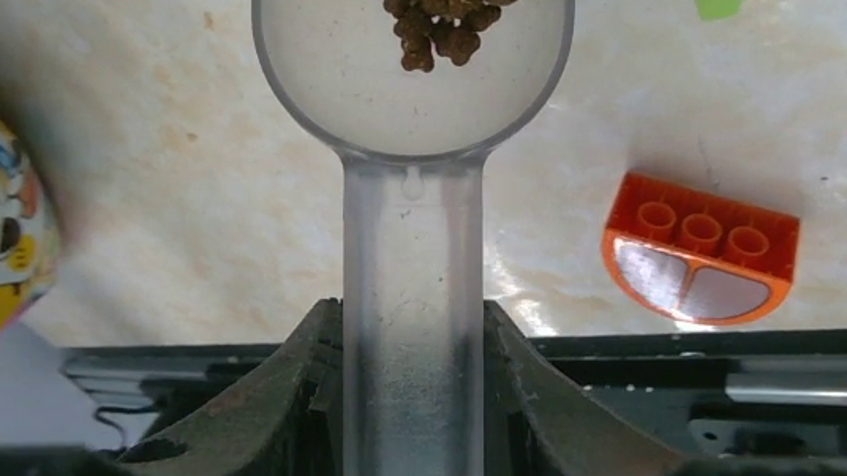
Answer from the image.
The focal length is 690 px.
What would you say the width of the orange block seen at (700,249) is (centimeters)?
Just about 6.1 cm.
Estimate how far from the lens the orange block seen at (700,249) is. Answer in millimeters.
It's roughly 239 mm from the lens.
